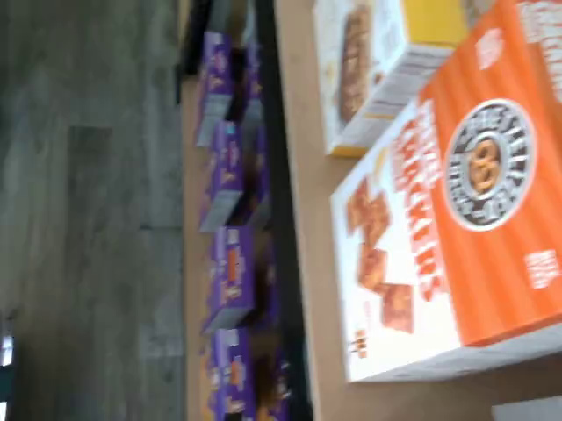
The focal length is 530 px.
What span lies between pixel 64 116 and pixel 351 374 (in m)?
1.02

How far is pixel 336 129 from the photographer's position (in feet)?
1.33

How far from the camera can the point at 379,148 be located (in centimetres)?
33.2

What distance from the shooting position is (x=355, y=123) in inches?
14.96

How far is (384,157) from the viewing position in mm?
324

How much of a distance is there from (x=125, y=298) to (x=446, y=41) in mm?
876

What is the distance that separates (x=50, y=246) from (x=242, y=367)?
49.9 cm

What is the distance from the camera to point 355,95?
1.232 feet

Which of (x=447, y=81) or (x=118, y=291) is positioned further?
(x=118, y=291)

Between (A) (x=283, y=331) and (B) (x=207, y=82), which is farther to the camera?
(B) (x=207, y=82)

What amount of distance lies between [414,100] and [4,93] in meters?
1.11

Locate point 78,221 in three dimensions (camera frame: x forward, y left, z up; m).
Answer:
(1.075, 0.424, -0.003)

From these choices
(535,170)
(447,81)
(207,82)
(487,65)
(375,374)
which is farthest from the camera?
(207,82)

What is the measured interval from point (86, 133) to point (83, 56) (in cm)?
21.2

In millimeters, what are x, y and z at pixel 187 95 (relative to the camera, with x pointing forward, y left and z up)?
(1191, 227, 280)

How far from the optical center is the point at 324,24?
0.45m

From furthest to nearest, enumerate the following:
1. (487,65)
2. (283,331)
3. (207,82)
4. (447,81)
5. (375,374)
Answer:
(207,82), (283,331), (375,374), (447,81), (487,65)

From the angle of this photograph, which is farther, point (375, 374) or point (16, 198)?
point (16, 198)

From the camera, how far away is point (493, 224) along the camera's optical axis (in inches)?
8.77

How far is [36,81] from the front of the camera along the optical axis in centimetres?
117.9

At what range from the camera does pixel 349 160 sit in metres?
0.43

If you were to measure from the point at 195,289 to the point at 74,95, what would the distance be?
0.54 m

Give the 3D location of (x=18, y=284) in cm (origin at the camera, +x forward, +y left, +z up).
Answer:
(99.5, 50.4, -12.1)
